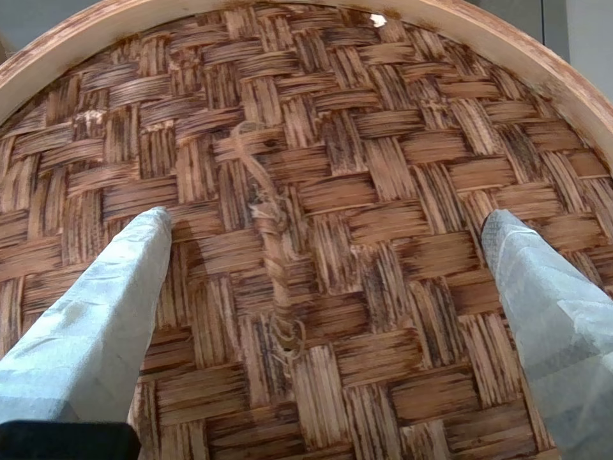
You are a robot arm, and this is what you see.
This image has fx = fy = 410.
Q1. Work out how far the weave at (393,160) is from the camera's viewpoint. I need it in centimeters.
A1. 14.0 cm.

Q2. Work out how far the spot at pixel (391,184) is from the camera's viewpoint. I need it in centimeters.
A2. Looks like 13.6 cm.

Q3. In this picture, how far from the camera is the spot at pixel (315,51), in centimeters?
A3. Depth: 16.2 cm.

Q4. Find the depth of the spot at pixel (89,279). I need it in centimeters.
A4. It's 8.8 cm away.

